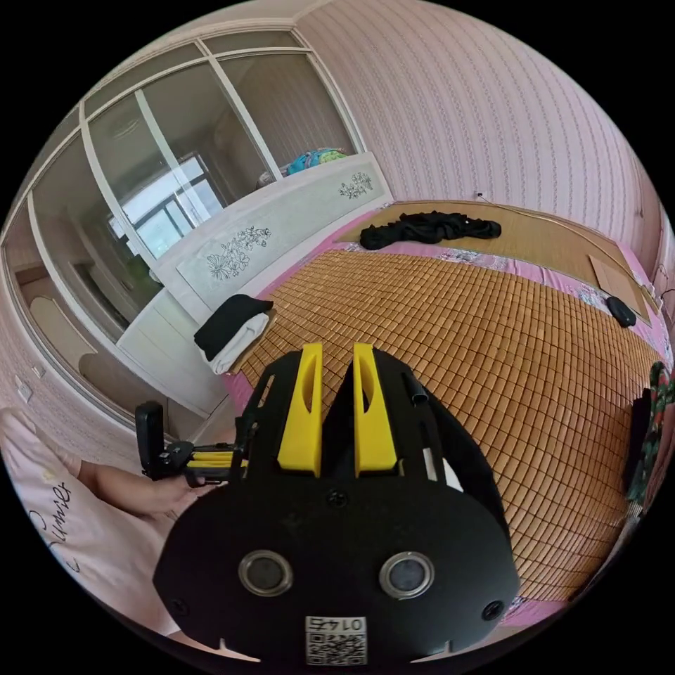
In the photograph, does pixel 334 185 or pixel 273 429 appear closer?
pixel 273 429

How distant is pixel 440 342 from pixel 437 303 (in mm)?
156

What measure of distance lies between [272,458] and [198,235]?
1.184 m

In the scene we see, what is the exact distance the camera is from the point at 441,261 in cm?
68.9

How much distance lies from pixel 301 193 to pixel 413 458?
143.3cm

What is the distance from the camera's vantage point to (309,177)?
1033 mm

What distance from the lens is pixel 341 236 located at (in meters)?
1.232

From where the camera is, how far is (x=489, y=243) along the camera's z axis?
2.175ft

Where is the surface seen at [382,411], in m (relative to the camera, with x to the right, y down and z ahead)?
(0.019, 0.026, 0.075)

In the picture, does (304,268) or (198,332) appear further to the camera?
(304,268)

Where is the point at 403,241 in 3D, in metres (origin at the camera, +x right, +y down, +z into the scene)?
(0.351, -0.529, 0.901)

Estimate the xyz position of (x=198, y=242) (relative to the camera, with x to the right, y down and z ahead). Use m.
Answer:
(-0.717, -0.533, 0.811)

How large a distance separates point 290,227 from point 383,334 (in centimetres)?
96.5

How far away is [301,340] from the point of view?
0.677 metres

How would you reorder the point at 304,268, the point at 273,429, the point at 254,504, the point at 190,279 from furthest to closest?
1. the point at 304,268
2. the point at 190,279
3. the point at 273,429
4. the point at 254,504

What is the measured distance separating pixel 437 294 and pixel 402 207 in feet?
3.938

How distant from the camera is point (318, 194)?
1110 mm

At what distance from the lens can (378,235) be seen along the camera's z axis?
948 mm

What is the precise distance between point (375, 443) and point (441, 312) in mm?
571

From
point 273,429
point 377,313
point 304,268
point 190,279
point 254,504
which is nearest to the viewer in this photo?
point 254,504

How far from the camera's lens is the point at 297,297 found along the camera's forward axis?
2.929 ft

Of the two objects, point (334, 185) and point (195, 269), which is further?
point (334, 185)

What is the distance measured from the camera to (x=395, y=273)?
0.740 meters
